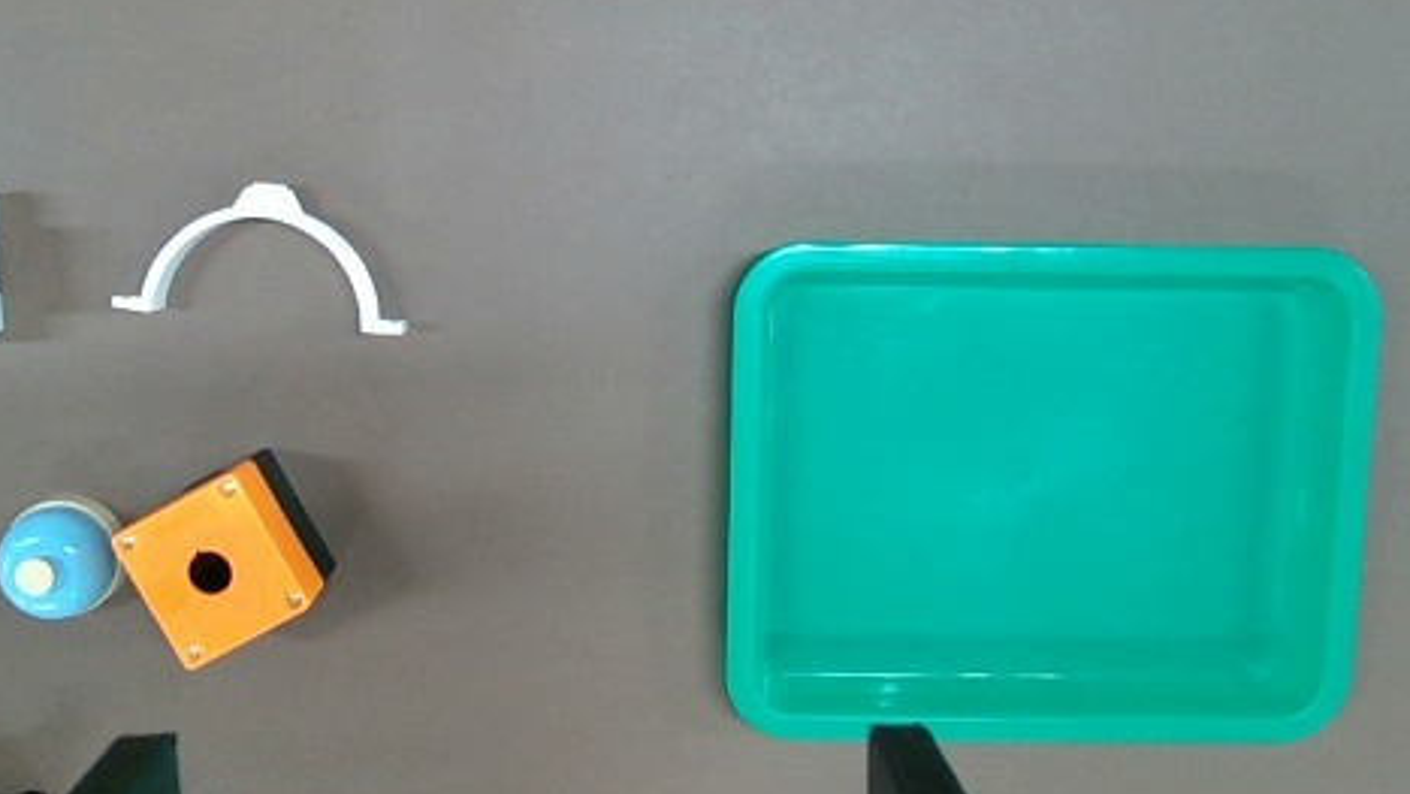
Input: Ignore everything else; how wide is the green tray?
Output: 0.326 m
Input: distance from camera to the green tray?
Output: 0.629 m
